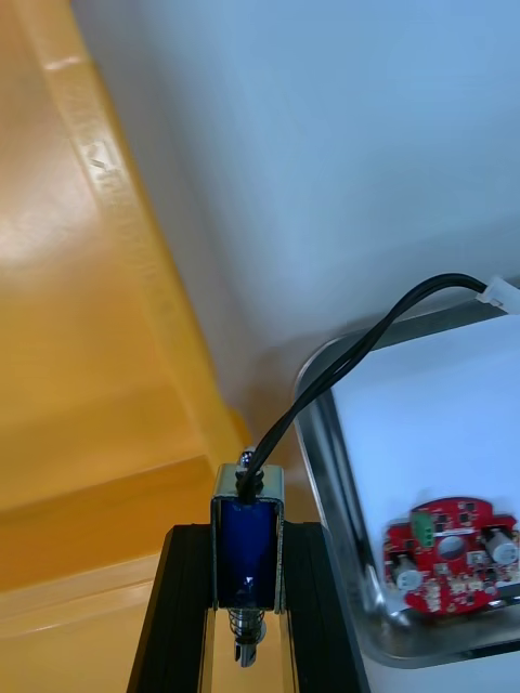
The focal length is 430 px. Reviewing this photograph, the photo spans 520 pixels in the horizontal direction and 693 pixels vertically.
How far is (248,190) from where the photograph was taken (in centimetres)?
21.5

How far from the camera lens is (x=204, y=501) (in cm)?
23.2

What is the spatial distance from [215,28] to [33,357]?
19.4 centimetres

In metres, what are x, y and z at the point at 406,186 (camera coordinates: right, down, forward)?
(0.080, -0.076, 0.215)

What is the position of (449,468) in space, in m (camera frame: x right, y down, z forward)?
(0.127, 0.085, 0.270)

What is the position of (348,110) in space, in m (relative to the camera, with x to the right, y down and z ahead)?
(0.047, -0.108, 0.203)

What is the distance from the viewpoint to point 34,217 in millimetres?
216

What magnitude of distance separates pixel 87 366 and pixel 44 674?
10.70 inches

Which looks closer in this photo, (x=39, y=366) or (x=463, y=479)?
(x=39, y=366)

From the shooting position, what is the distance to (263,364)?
0.810ft

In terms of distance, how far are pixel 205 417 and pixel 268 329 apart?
78 millimetres

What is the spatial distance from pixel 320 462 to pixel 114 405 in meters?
0.124

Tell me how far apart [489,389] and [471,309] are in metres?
0.074

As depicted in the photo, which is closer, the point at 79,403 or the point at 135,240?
the point at 135,240

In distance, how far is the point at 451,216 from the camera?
8.66 inches

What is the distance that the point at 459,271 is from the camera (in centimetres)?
23.0

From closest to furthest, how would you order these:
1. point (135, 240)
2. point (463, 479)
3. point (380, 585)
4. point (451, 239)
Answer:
point (135, 240) → point (451, 239) → point (463, 479) → point (380, 585)

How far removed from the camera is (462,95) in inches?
7.93

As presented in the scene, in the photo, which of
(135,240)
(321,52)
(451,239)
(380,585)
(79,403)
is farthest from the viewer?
(380,585)

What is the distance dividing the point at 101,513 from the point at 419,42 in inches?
11.75

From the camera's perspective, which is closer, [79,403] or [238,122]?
[238,122]

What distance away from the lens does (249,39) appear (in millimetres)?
193

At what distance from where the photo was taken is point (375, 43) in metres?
0.194
